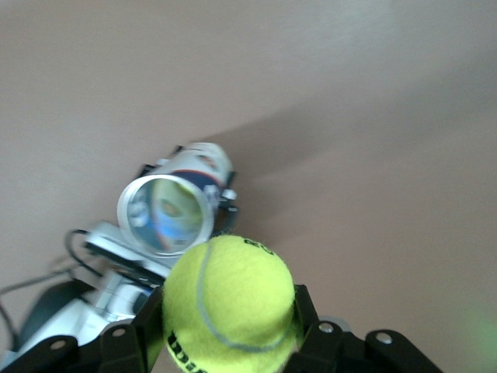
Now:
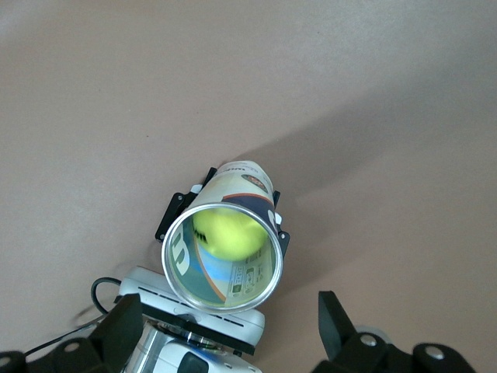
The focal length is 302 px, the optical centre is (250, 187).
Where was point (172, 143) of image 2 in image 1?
[145, 120]
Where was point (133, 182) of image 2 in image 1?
[109, 151]
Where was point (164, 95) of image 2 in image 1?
[141, 77]
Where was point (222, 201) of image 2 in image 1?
[171, 174]
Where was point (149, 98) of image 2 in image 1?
[128, 78]
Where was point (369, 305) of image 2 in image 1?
[304, 274]
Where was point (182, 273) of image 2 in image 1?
[135, 226]
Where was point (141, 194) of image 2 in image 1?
[116, 162]
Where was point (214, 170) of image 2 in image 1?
[181, 148]
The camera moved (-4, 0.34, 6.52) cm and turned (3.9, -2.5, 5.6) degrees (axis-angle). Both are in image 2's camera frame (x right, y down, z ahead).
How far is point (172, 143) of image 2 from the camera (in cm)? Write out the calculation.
In image 1: (145, 120)
Lens distortion: small
With the camera's turn undone = (145, 120) rotated by (-3.9, 2.5, -5.6) degrees = (156, 152)
Parallax in x = 156 - 172 = -16 px
Pixels from centre = 156 - 250 = -94 px
Depth = (focal length · move right - pixels from centre · move ahead) / parallax = (302 · (-4) - (-94) · 6.52) / (-16) = (-1208 - (-612.88)) / (-16) = -595.12 / (-16) = 37.2 cm
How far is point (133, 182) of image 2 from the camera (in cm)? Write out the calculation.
In image 1: (109, 151)
Lens distortion: small
With the camera's turn undone = (109, 151) rotated by (-3.9, 2.5, -5.6) degrees = (124, 185)
Parallax in x = 124 - 133 = -9 px, too small to triangulate
Depth ≈ 38.9 cm
